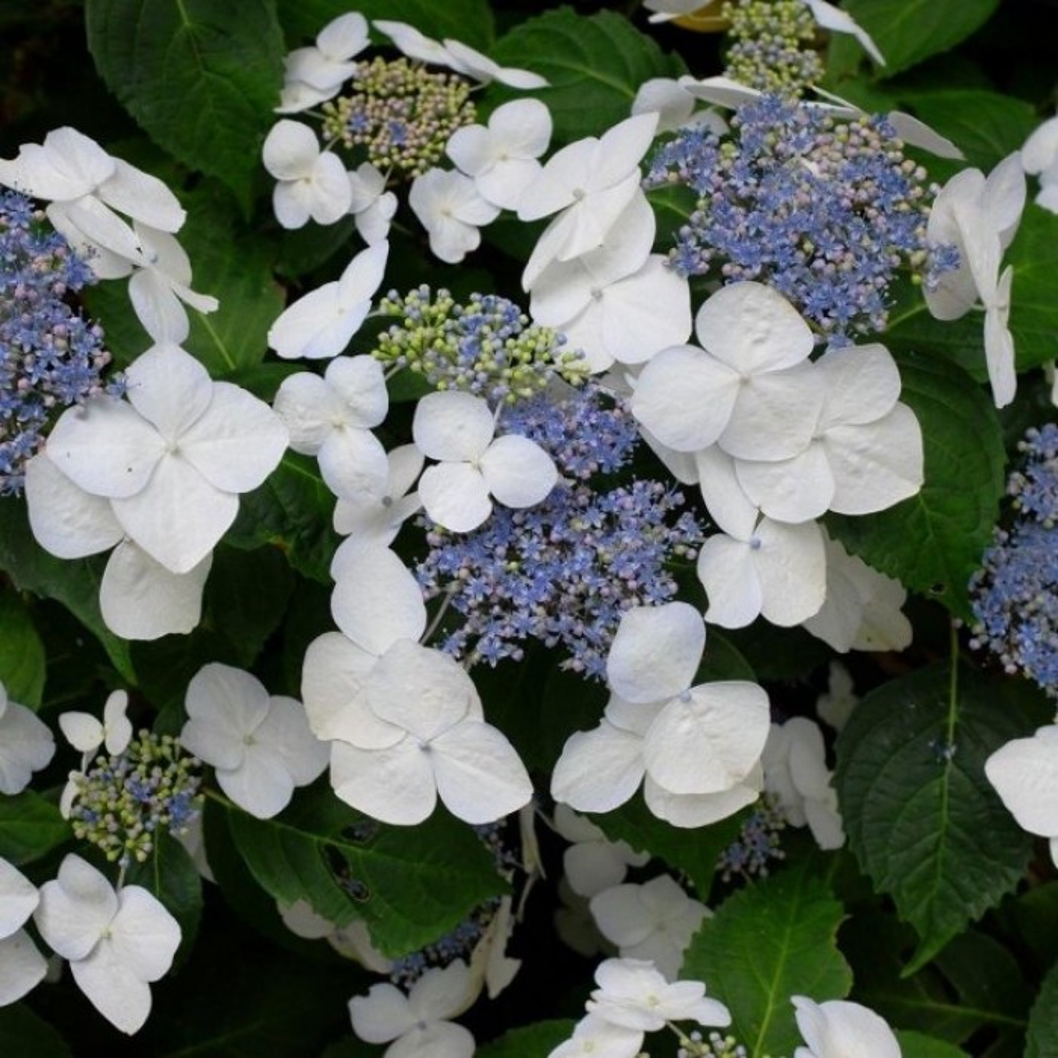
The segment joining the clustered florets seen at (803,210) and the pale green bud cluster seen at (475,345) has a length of 9.5cm.
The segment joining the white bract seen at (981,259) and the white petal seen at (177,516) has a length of 22.6cm.
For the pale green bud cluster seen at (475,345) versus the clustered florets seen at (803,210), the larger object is the clustered florets.
